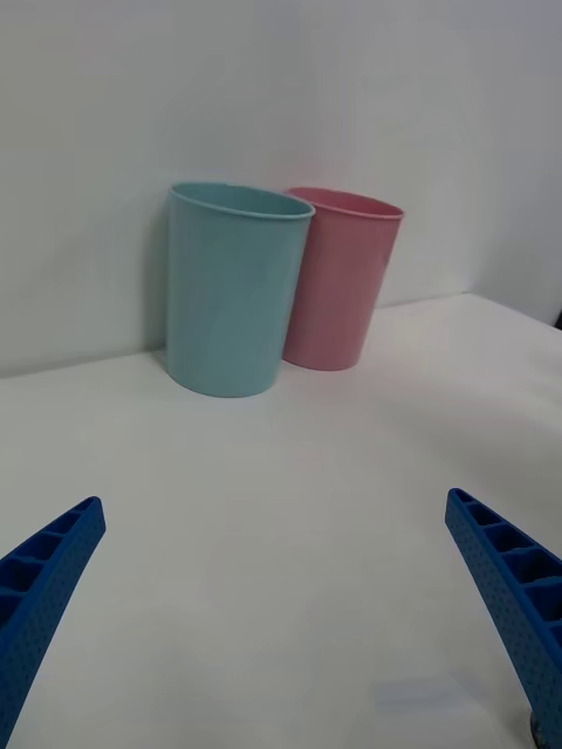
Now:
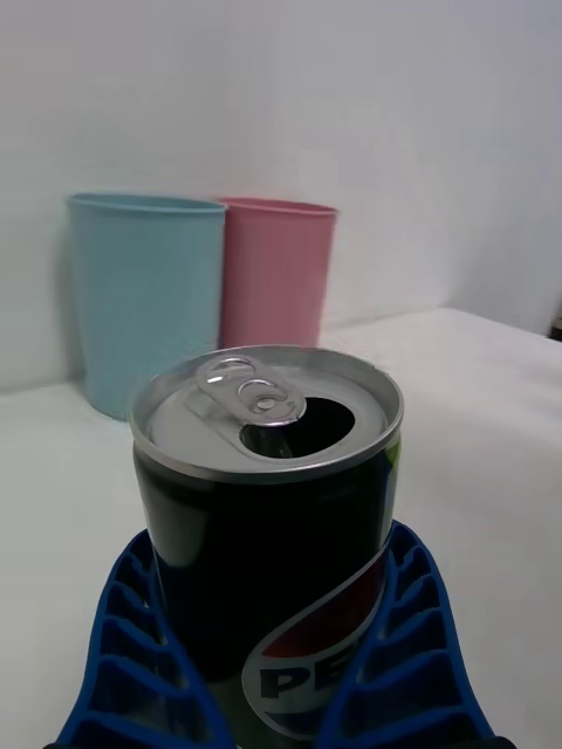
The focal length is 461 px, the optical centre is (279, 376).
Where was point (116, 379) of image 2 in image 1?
[203, 358]
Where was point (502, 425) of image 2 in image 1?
[527, 416]
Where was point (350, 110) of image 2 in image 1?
[414, 106]
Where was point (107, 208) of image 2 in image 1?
[220, 212]
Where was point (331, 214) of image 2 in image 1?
[398, 218]
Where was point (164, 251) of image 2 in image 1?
[263, 251]
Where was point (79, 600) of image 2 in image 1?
[211, 549]
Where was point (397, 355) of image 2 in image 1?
[430, 341]
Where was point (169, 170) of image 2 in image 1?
[251, 161]
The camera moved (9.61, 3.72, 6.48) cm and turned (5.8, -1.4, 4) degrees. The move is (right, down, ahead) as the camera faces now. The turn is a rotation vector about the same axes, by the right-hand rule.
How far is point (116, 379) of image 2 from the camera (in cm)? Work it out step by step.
In image 1: (203, 358)
Lens distortion: small
With the camera's turn undone = (203, 358) rotated by (-5.8, 1.4, -4) degrees = (215, 410)
Parallax in x = 215 - 116 = 99 px
Pixels from centre = 215 - 279 = -64 px
Depth = (focal length × move right - pixels from centre × move ahead) / parallax = (461 × 9.61 - (-64) × 6.48) / 99 = (4430.21 - (-414.72)) / 99 = 4844.93 / 99 = 48.9 cm
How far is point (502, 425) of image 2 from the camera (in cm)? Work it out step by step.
In image 1: (527, 416)
Lens distortion: small
With the camera's turn undone = (527, 416) rotated by (-5.8, 1.4, -4) degrees = (549, 446)
Parallax in x = 549 - 502 = 47 px
Pixels from centre = 549 - 279 = 270 px
Depth = (focal length × move right - pixels from centre × move ahead) / parallax = (461 × 9.61 - 270 × 6.48) / 47 = (4430.21 - 1749.6) / 47 = 2680.61 / 47 = 57.0 cm
